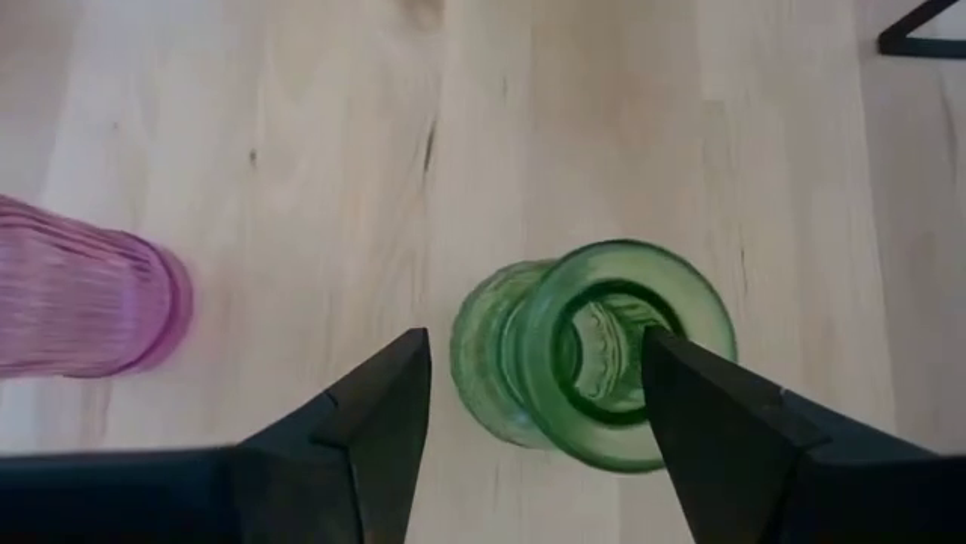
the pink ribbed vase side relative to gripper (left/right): Left.
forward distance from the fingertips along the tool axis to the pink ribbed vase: 2.5 inches.
